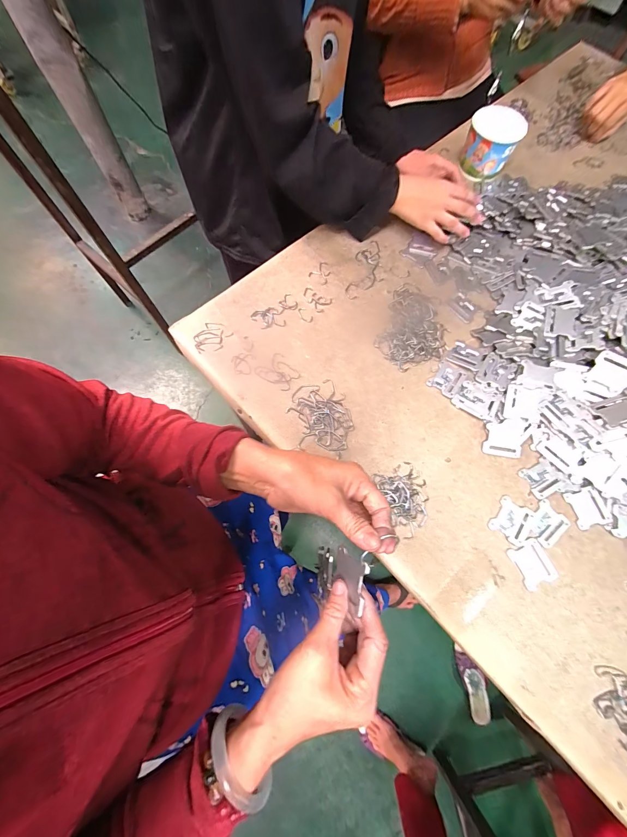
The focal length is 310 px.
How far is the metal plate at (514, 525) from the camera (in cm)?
41.1
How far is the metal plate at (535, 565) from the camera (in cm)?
39.4
